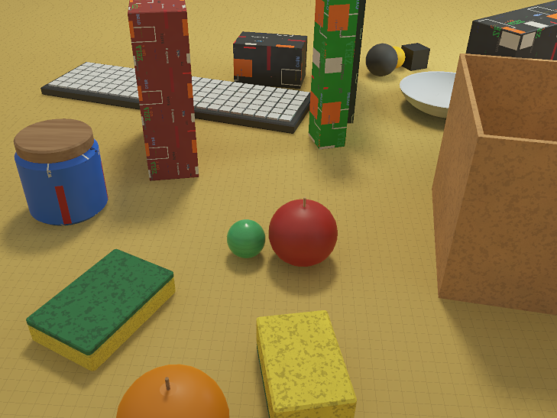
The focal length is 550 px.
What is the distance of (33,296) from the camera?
0.517 meters

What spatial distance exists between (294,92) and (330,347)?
21.61 inches

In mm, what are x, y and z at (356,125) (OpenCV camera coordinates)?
(117, -125, 834)

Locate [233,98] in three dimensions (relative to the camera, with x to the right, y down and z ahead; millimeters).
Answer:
(-71, -174, 869)

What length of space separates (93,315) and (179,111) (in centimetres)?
27.7

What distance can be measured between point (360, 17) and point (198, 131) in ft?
0.907

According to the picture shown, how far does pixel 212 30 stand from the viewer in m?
1.221

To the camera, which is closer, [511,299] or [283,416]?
[283,416]

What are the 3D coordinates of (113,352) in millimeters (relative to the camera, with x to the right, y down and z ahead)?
(-138, 120, 460)

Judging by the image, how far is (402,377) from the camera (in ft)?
1.471

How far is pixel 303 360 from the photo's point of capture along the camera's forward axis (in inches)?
16.38

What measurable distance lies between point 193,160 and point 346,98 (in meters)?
0.219

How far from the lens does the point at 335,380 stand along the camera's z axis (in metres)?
0.401

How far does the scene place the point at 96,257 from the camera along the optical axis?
0.567 m

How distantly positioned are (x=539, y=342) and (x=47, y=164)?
0.498 m

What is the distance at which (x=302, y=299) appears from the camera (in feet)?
1.709

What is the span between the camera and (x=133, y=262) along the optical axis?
0.521 m

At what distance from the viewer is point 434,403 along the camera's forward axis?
0.429 metres

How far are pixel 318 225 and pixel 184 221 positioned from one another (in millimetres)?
174
